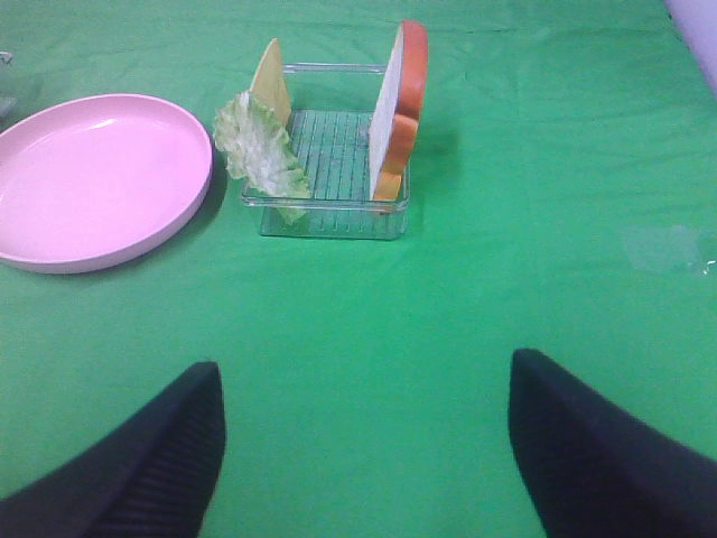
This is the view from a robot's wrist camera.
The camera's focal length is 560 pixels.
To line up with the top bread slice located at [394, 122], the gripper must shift right.
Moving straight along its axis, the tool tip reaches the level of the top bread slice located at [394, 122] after 31.8 centimeters.
